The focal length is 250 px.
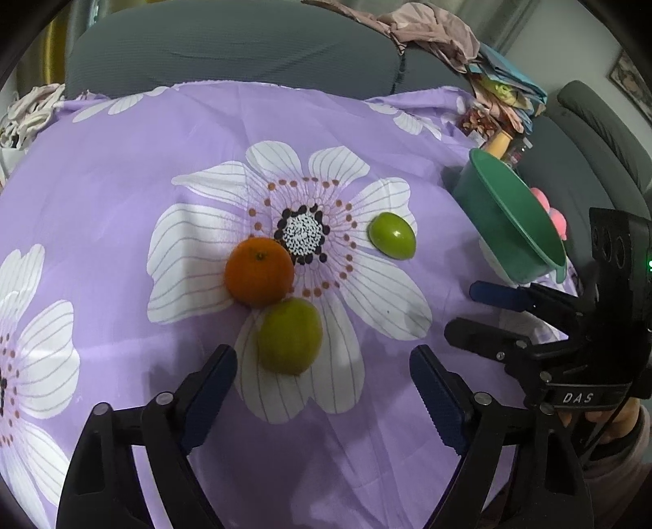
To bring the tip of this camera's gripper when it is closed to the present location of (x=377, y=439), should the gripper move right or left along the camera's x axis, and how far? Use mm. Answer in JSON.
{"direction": "right", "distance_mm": 33}

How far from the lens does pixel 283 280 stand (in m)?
0.143

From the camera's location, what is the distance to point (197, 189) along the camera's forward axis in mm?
152

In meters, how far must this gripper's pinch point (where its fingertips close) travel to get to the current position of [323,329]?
0.033

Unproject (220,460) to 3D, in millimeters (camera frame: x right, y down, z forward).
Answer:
(-48, 85, 87)

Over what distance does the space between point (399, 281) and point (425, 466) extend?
0.147 m

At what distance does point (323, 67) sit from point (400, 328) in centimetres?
52.3

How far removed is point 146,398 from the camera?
3.61 inches

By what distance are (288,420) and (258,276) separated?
0.263 ft

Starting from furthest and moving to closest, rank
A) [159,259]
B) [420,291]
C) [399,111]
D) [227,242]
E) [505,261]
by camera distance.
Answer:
[399,111] → [505,261] → [420,291] → [227,242] → [159,259]

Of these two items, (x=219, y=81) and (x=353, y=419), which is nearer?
(x=353, y=419)

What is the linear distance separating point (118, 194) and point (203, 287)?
0.451 feet

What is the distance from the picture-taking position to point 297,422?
120 millimetres

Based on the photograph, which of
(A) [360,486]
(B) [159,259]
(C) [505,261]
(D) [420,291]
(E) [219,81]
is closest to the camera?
(A) [360,486]

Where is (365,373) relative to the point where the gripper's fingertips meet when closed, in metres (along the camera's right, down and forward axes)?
(0.027, 0.027, 0.024)

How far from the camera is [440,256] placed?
226 millimetres

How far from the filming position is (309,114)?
30.5 cm

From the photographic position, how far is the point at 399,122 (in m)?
0.406

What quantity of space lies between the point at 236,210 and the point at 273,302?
71 millimetres

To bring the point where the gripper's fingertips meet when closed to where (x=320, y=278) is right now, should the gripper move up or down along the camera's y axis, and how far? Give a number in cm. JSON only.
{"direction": "up", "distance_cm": 3.5}

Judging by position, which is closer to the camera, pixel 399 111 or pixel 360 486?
pixel 360 486

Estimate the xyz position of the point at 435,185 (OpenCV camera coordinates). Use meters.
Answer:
(0.126, -0.106, 0.252)

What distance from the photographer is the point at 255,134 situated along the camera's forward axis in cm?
23.9

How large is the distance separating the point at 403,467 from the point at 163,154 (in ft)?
1.076

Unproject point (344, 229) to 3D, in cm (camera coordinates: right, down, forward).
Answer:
(1.7, -4.2, 20.8)

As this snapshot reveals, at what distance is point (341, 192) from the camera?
201mm

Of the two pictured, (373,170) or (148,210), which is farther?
(373,170)
